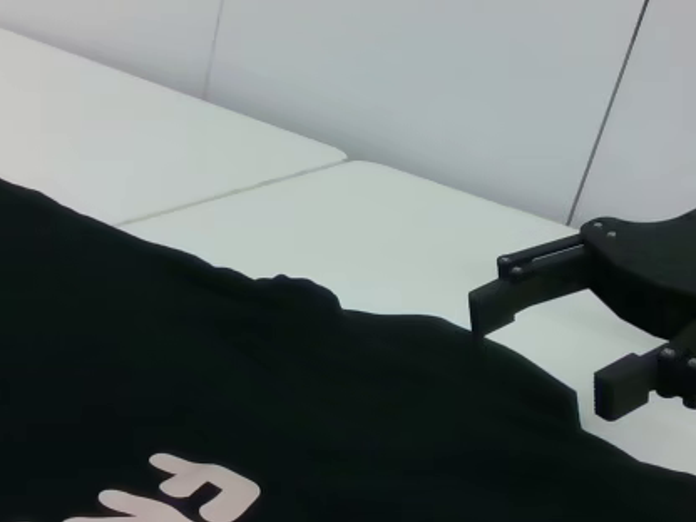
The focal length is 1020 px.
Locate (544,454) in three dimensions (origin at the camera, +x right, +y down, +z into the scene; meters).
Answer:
(0.087, 0.086, 0.455)

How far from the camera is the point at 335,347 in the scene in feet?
1.679

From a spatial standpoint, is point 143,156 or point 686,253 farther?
point 143,156

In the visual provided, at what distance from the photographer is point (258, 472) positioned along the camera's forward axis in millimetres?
392

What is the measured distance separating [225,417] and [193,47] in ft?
2.118

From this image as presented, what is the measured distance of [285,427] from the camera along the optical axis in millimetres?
428

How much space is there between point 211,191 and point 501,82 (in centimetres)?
30.2

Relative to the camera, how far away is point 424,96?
927 millimetres

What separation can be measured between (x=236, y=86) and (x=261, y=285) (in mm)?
469

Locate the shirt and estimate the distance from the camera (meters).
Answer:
(10, 409), 0.395 meters

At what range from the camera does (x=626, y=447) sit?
0.504 meters

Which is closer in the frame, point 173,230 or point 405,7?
point 173,230

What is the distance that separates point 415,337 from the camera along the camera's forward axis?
21.44 inches

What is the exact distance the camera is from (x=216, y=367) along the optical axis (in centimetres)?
46.6

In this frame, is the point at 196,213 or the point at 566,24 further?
the point at 566,24

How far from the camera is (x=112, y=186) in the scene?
2.255 feet

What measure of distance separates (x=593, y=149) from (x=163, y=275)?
0.461 meters

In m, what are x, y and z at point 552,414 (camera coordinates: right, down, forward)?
(0.099, 0.075, 0.501)
